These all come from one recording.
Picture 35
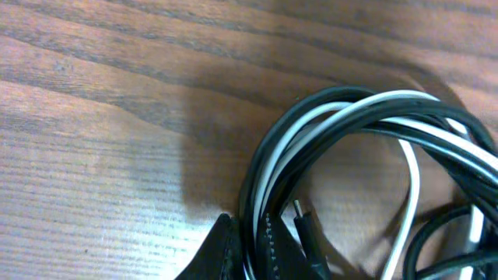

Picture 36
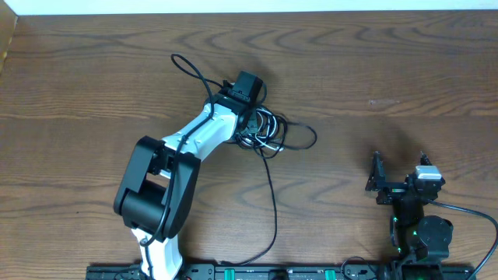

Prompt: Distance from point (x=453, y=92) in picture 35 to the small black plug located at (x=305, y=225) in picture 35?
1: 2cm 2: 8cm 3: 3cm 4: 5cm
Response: 2

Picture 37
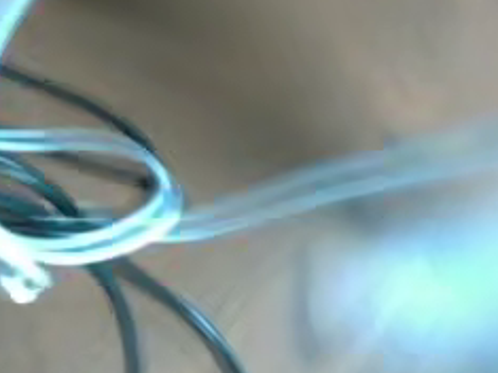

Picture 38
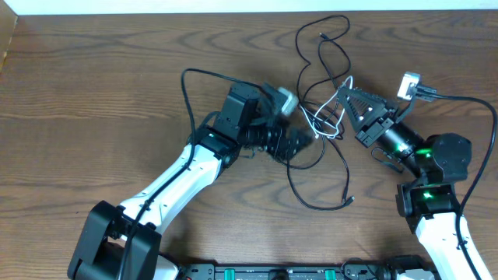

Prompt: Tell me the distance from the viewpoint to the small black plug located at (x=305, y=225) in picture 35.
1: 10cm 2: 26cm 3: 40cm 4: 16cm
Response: 1

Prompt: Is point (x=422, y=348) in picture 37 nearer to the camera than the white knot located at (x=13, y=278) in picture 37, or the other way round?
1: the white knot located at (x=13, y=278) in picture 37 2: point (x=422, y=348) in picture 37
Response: 1

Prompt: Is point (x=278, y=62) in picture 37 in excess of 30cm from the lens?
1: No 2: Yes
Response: 2

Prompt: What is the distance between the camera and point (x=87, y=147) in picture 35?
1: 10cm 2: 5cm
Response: 1

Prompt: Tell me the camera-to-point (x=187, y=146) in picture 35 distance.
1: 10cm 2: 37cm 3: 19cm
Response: 1

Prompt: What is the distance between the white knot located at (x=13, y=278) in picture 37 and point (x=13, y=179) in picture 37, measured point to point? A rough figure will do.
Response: 4cm

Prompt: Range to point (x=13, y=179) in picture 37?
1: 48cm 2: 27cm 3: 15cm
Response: 2

